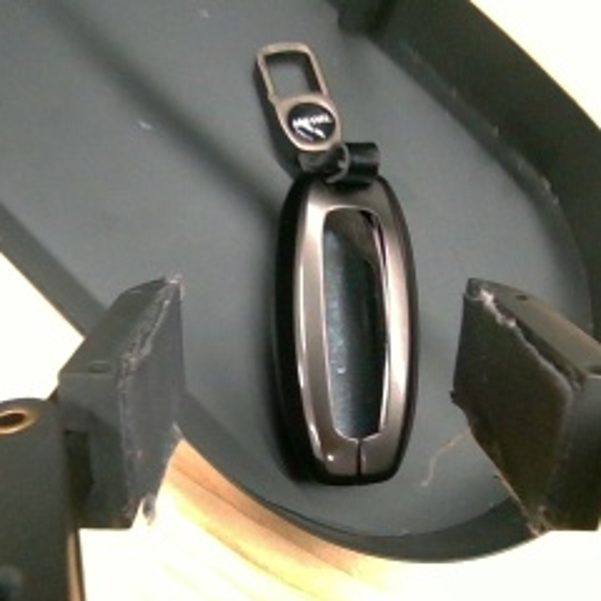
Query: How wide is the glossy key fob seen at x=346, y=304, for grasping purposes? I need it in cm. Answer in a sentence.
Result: The glossy key fob seen at x=346, y=304 is approximately 3.8 cm in width.
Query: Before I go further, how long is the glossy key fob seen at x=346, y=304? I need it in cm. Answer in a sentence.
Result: Based on the photo, the length of the glossy key fob seen at x=346, y=304 is estimated at 8.1 cm.
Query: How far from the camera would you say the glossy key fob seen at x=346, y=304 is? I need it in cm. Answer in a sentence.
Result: The camera is separated from the glossy key fob seen at x=346, y=304 by 15.2 cm.
